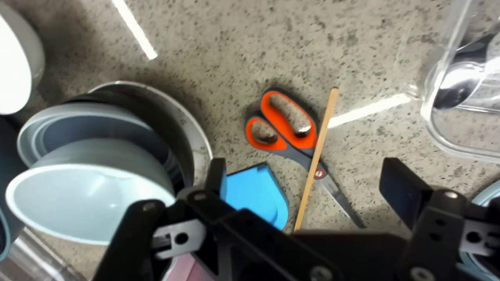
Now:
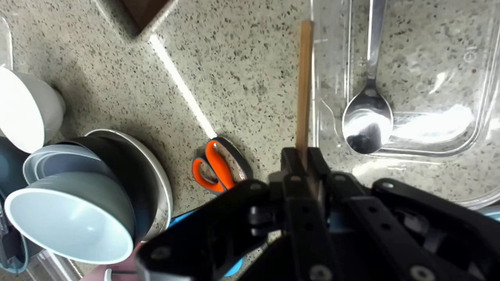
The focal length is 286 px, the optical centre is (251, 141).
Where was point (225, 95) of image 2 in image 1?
[300, 45]
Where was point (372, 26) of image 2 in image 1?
out of view
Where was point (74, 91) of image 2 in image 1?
[61, 28]
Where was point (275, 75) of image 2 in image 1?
[374, 25]
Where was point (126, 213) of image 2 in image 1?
[172, 184]
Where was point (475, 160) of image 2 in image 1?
out of view
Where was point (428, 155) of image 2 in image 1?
out of view
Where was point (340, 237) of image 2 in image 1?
on the gripper
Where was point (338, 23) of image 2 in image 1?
out of view
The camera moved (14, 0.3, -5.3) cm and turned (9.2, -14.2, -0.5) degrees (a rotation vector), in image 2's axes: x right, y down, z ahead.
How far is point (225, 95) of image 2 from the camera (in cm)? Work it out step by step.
In image 1: (300, 45)
Lens distortion: small
With the camera's turn undone = (300, 45) rotated by (-9.2, 14.2, 0.5) degrees = (375, 90)
Shift in x = 375 - 225 = 150 px
Pixels from centre = 375 - 251 = 124 px
Depth = (focal length * move right - pixels from centre * move ahead) / shift = (286 * 14 - 124 * (-5.3)) / 150 = (4004 - (-657.2)) / 150 = 4661.2 / 150 = 31.1 cm
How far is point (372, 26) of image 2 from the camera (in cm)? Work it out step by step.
In image 1: out of view, so can't triangulate
Depth by eye: about 22.8 cm
